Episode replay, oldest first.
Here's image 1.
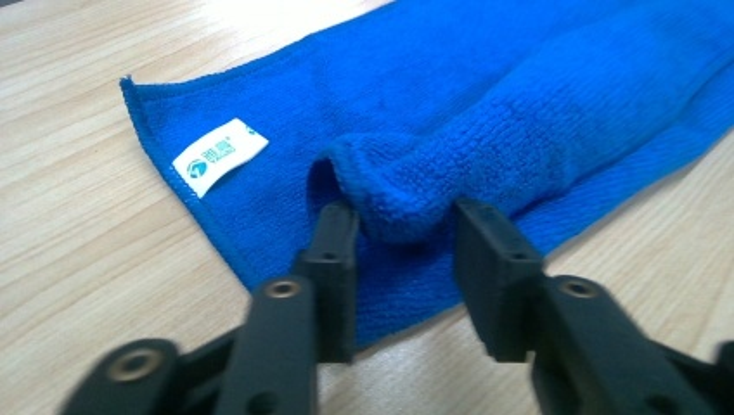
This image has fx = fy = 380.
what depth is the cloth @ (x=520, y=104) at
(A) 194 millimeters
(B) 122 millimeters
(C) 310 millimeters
B
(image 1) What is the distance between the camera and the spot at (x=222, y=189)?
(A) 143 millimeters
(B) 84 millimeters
A
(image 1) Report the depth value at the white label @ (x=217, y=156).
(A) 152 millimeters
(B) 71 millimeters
A
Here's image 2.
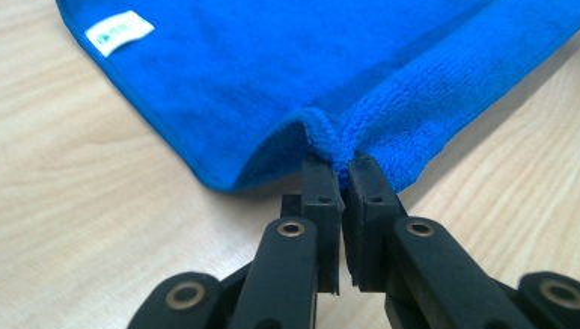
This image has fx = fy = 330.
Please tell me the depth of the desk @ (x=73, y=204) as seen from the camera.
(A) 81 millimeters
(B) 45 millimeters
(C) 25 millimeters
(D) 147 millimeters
D
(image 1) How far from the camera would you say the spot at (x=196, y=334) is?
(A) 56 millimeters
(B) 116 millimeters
B
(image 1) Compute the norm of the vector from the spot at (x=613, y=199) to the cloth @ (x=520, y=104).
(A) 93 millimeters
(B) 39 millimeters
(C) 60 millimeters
C
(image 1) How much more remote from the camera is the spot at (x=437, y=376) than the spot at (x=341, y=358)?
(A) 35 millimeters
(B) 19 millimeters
A
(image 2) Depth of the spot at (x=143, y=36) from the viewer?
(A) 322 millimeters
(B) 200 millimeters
B
